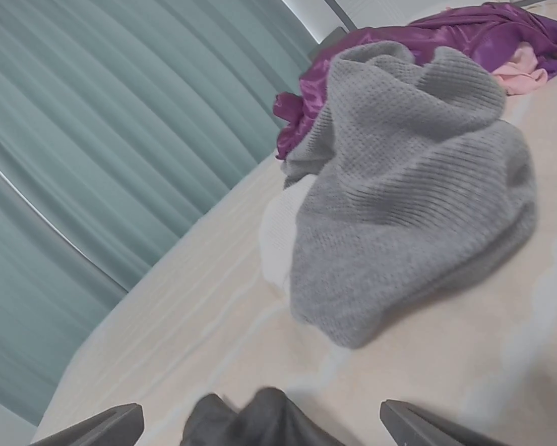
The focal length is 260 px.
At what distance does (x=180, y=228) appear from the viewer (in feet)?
4.31

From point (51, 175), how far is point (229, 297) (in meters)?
1.38

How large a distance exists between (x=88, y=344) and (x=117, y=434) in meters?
1.04

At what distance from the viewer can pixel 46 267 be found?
1105mm

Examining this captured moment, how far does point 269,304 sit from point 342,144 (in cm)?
14.0

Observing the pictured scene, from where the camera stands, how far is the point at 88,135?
3.593ft

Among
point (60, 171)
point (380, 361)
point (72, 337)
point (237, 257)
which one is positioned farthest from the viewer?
point (72, 337)

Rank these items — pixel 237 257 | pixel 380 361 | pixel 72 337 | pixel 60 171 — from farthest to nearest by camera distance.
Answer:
pixel 72 337, pixel 60 171, pixel 237 257, pixel 380 361

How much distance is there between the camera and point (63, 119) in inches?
40.77

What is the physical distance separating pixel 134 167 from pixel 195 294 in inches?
43.00

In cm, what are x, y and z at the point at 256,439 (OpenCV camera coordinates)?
(-0.8, 9.5, 9.1)

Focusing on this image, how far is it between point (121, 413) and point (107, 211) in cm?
138.7

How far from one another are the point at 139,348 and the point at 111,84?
130.5 cm

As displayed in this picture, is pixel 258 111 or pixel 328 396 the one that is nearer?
pixel 328 396

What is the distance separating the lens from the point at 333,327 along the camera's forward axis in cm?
12.4

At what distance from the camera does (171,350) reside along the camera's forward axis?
0.27m

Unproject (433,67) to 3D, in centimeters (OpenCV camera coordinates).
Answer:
(8.7, -9.0, 13.0)

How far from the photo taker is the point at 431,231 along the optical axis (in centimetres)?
10.8

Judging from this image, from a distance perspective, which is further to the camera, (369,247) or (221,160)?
(221,160)

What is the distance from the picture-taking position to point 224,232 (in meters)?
0.54

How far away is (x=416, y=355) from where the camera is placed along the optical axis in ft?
0.34

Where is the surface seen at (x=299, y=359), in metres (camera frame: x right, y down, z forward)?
(0.014, 0.083, 0.145)
